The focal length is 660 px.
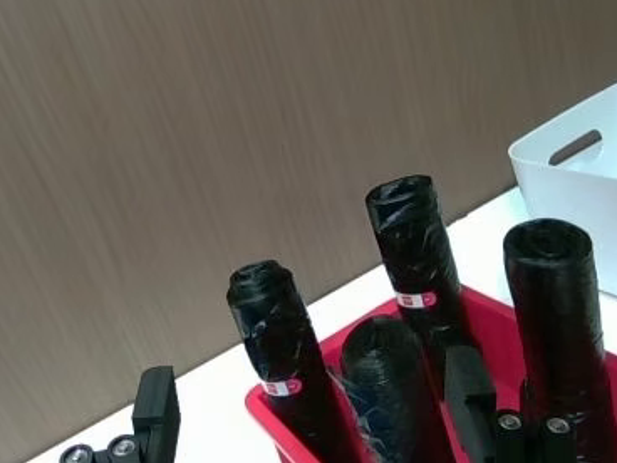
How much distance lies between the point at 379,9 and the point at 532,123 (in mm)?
245

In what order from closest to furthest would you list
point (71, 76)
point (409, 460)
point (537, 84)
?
point (409, 460) → point (71, 76) → point (537, 84)

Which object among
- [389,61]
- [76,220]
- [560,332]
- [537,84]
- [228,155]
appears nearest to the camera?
[560,332]

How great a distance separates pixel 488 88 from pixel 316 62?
8.41 inches

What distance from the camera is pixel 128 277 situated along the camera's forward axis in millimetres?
568

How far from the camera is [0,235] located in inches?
19.97

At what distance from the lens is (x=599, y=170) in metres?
0.640

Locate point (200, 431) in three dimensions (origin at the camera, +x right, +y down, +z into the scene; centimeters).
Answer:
(-8.8, 16.2, 55.2)

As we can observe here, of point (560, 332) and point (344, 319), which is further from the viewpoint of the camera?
point (344, 319)

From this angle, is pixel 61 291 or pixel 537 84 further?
pixel 537 84

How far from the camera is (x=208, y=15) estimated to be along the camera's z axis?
0.536 meters

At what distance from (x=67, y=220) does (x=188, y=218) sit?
102 millimetres

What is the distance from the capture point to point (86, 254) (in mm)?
544

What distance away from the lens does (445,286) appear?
0.453 meters

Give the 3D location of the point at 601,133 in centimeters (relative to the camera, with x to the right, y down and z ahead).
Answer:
(28.4, -9.6, 64.3)

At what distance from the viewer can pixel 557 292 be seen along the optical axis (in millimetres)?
332

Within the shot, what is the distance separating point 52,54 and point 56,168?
89 mm

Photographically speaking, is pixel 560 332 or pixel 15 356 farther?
pixel 15 356

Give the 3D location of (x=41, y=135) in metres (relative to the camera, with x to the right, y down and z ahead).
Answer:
(-0.208, -0.075, 0.500)

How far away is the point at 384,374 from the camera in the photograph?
295mm

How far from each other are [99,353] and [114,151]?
176mm

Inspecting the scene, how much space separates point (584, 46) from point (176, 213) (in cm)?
50.8

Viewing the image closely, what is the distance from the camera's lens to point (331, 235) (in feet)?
2.156
